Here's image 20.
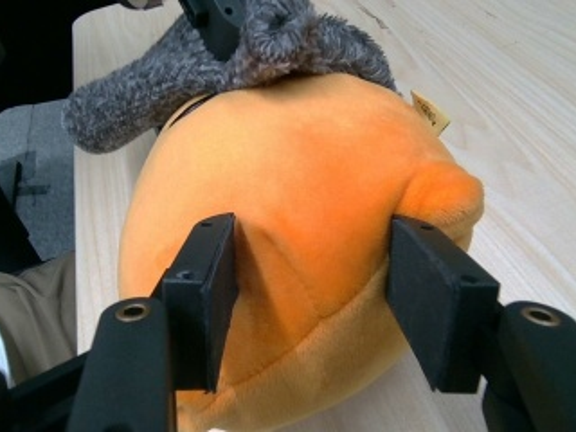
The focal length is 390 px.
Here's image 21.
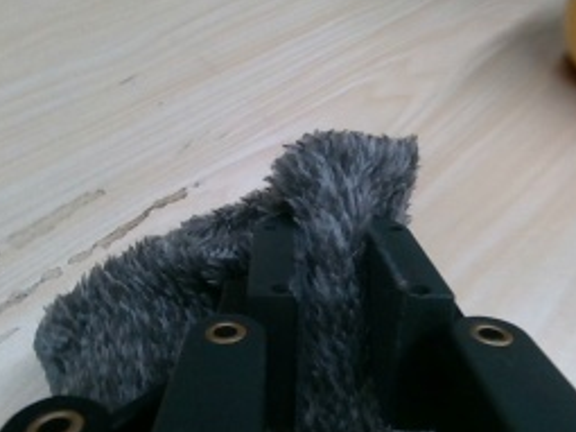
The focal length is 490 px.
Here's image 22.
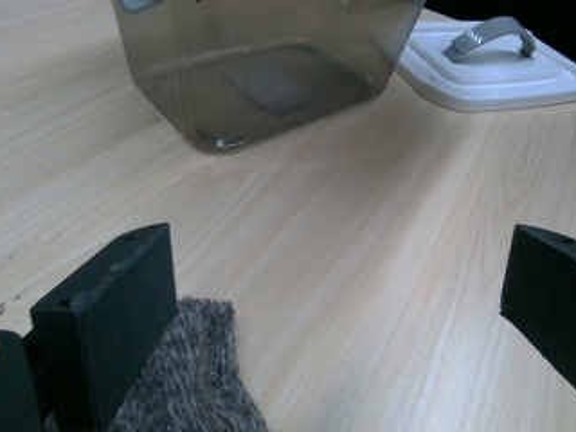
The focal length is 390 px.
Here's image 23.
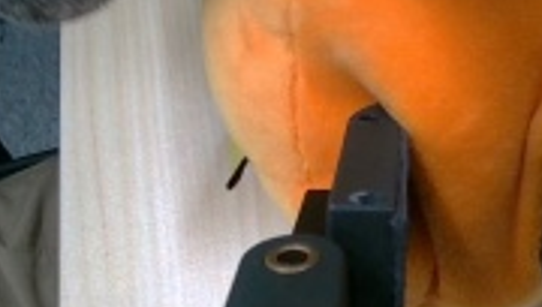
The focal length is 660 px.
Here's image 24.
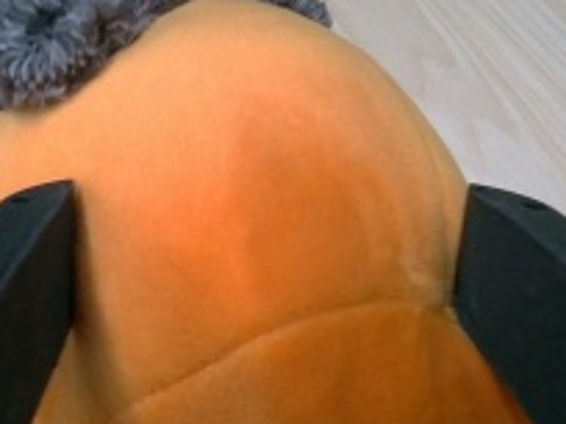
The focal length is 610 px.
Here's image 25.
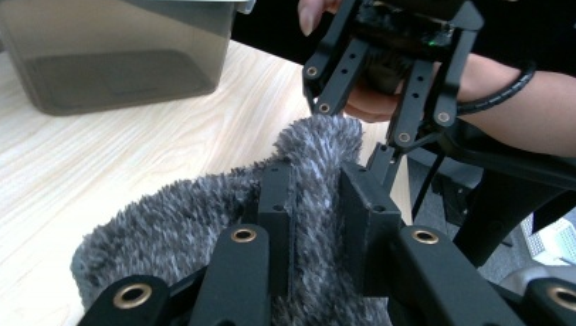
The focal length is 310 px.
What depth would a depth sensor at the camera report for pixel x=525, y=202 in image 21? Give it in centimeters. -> 25.9 cm
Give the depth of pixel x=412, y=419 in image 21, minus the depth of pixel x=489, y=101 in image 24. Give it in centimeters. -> -17.2 cm
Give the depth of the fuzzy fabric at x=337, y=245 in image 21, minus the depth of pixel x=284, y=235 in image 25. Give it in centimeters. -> 2.1 cm
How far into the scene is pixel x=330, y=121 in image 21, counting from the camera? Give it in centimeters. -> 27.5 cm
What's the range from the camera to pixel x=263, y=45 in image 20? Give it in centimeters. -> 12.4 cm
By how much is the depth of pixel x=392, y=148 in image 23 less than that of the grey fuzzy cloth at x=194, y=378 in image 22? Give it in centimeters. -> 6.7 cm
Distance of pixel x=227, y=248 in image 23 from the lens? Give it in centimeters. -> 19.5 cm
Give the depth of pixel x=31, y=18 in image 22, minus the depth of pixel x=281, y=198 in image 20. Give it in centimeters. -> 25.9 cm
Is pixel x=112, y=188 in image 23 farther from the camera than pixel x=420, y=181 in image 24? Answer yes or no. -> Yes
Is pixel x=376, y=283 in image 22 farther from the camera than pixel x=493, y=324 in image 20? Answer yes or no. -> Yes
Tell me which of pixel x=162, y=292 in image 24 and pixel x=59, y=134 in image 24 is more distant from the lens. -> Pixel x=59, y=134 in image 24
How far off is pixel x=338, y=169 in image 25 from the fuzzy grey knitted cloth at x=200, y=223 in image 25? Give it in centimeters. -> 5.1 cm
